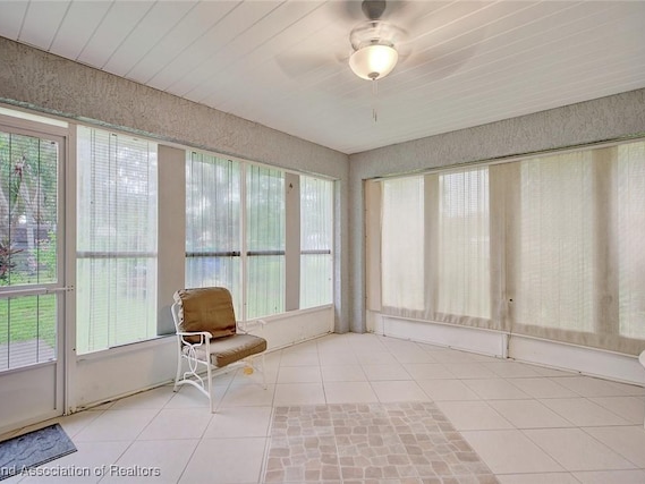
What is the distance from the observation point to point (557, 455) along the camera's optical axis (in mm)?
2029

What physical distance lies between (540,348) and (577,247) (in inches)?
45.4

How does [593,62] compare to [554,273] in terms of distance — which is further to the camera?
[554,273]

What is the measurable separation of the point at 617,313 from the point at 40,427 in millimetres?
4819

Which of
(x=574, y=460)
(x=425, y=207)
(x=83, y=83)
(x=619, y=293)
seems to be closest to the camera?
(x=574, y=460)

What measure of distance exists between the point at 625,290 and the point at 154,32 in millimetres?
4337

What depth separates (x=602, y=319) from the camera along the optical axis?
123 inches

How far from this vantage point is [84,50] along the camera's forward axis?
2.19m

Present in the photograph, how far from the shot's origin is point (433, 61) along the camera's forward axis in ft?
7.70

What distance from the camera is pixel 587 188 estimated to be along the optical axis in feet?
10.6

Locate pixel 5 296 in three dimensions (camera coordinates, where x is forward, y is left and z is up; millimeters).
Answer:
(2145, 2148, -367)

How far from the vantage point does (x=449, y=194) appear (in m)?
4.10

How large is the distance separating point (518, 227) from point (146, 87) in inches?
155

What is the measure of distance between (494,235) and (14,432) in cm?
457

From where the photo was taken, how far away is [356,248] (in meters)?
4.81

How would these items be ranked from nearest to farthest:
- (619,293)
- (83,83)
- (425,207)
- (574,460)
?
(574,460) → (83,83) → (619,293) → (425,207)

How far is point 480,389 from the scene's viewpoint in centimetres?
295

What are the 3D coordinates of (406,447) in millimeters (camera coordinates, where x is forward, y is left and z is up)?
(2082, -535, -1312)

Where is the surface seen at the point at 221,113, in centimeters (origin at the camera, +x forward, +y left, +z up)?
(325, 102, 130)

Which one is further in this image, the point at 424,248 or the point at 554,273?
the point at 424,248

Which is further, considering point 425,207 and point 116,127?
point 425,207

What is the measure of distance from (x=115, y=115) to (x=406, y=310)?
3.91 meters

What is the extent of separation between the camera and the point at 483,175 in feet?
12.6
